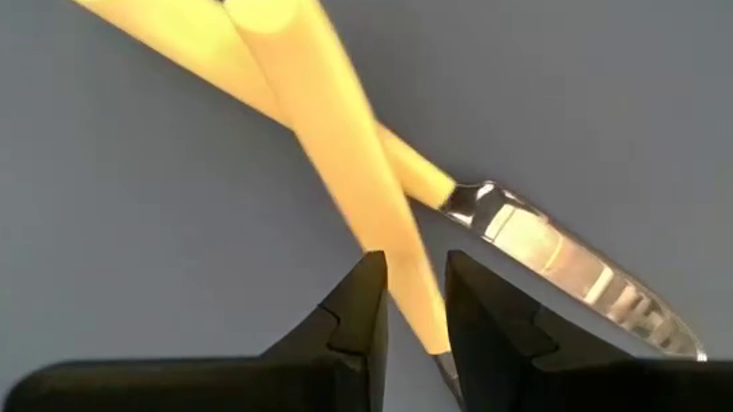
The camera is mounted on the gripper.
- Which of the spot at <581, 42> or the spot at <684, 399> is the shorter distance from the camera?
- the spot at <684, 399>
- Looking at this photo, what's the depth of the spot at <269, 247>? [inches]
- 5.4 in
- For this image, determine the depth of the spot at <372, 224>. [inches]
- 4.6 in
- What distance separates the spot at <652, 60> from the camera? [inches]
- 4.4 in
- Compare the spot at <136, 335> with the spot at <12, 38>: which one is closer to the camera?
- the spot at <12, 38>
